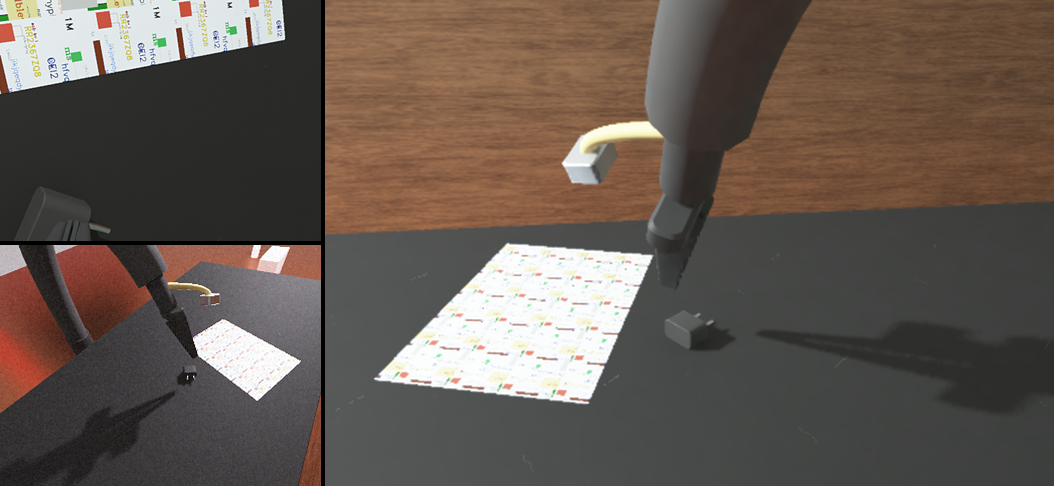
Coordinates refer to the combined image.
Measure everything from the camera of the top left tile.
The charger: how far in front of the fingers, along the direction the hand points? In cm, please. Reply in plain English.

Depth-wise, along the approach, the charger lies in front of the fingers by 3.3 centimeters.

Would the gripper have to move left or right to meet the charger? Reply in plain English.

The charger lies to the gripper's left.

